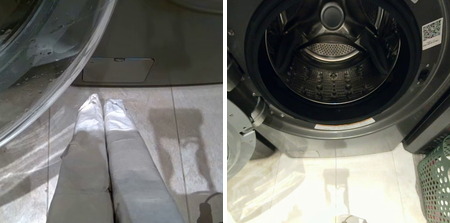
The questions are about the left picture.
- Pixel <183, 198> to pixel <102, 53>, how far? Answer in inches. Round it.
- The distance is about 16 inches.
- I'd like to know which is nearer the camera: pixel <183, 198> or pixel <194, 32>.
- Pixel <194, 32> is closest.
- Work out whether pixel <198, 111> or pixel <102, 53> is the more distant one.
- Pixel <198, 111> sits farther back.
- Give me the depth of pixel <203, 36>. Answer in inches. Round it.
- Pixel <203, 36> sits about 24 inches away.
- How far into the scene is pixel <29, 187>, counting from the camera? Answer in inches. Round it.
- Around 25 inches.
- Depth reading at pixel <218, 180>? Answer in inches. Round it.
- It's roughly 28 inches from the lens.
- Kindly provide the distance between pixel <198, 111> and pixel <194, 32>. Answer in inches. Round it.
- About 10 inches, straight-line.
